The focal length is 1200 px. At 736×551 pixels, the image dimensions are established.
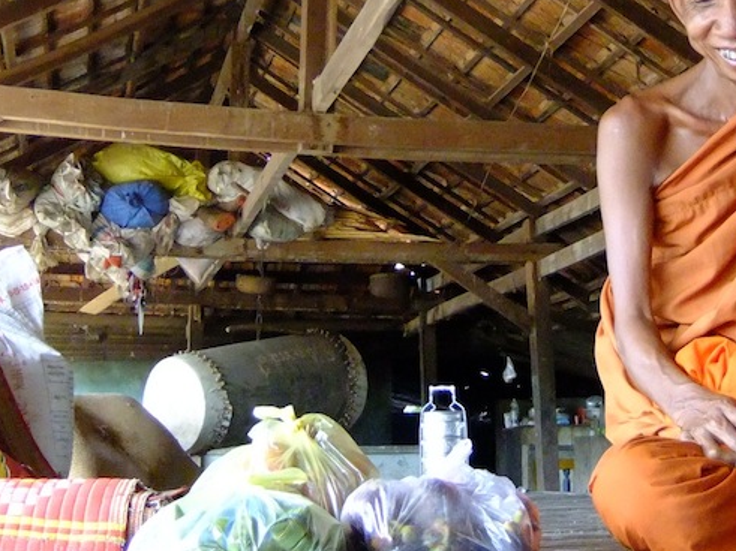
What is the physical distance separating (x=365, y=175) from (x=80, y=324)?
3246mm

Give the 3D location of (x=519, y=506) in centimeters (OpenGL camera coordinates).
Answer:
(22, -34, -177)

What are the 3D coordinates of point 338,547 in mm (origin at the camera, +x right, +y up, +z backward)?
(-38, -364, -1647)

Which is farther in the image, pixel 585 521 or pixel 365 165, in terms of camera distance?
pixel 365 165

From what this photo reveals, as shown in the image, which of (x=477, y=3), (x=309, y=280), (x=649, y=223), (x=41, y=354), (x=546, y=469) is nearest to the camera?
(x=649, y=223)

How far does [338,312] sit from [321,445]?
9.48m

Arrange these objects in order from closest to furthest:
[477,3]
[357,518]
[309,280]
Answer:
[357,518] < [477,3] < [309,280]

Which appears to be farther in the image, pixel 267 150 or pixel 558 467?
pixel 558 467

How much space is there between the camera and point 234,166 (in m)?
7.56

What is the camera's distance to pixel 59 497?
96.0 inches

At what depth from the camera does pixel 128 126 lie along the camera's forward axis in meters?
5.42

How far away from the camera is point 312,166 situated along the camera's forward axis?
1007cm

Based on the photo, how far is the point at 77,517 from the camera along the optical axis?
2385 millimetres

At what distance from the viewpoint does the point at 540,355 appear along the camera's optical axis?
331 inches

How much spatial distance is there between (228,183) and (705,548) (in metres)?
6.09

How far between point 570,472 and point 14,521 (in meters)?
8.47

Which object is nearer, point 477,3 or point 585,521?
point 585,521

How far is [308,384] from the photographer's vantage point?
1023 centimetres

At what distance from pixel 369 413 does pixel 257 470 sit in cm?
1041

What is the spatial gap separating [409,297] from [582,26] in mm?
5382

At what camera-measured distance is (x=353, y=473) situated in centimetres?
210

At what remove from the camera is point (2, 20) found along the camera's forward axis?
6.02 meters

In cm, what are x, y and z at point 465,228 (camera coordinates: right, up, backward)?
(80, 39, -982)
